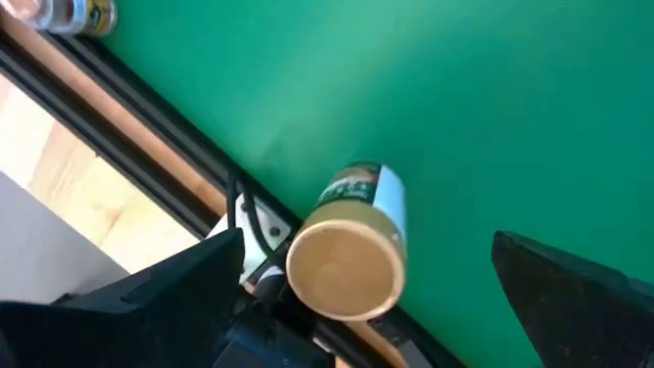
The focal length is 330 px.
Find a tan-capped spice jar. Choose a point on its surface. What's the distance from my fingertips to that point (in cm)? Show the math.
Where the fingertips would meet: at (360, 244), depth: about 11.0 cm
Tan-capped spice jar: at (345, 260), depth: about 15.6 cm
Ahead = object depth - fingertip depth = 15.6 - 11.0 = 4.6 cm
Right of the fingertips: about -0.3 cm
Down from the fingertips: about 1.5 cm
Total distance = sqrt(ahead^2 + right^2 + down^2) = sqrt(4.6^2 + (-0.3)^2 + 1.5^2) = 4.8 cm
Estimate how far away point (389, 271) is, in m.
0.153
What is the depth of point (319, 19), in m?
0.222
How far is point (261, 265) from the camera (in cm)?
27.8
